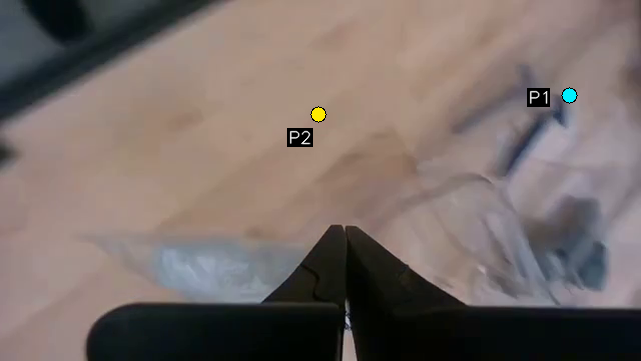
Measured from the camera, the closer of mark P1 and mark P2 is mark P2.
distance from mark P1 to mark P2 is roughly 33.5 centimetres
